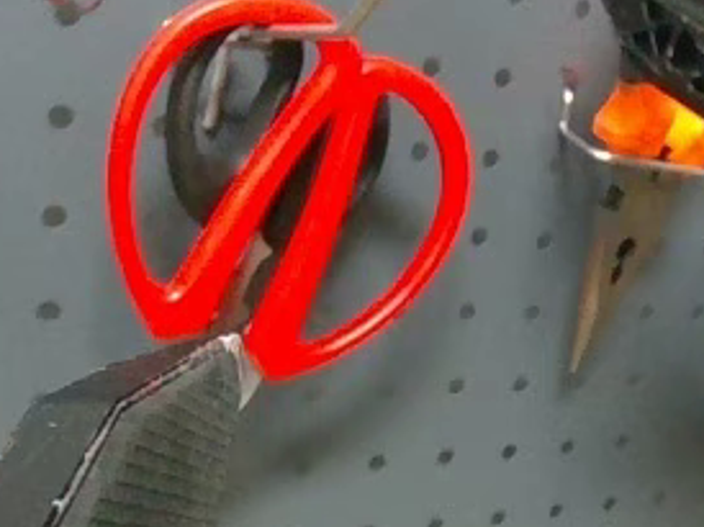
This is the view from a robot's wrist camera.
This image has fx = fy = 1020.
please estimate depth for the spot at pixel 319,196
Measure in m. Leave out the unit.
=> 0.259
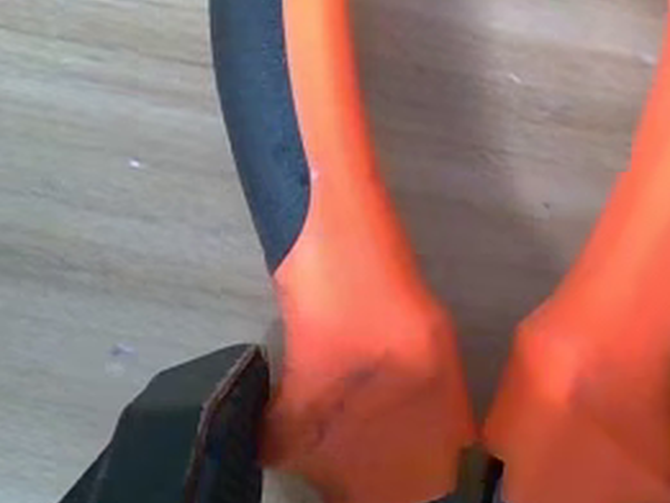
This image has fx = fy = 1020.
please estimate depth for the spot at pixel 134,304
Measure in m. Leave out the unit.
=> 0.111
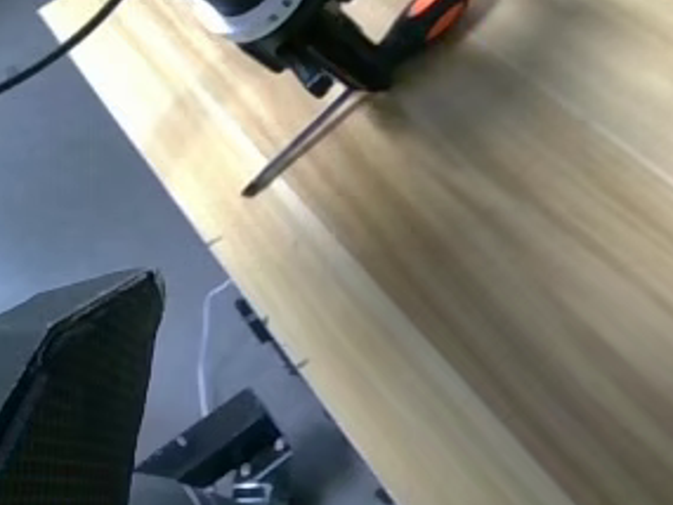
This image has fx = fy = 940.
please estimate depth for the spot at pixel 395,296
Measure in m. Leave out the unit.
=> 0.449
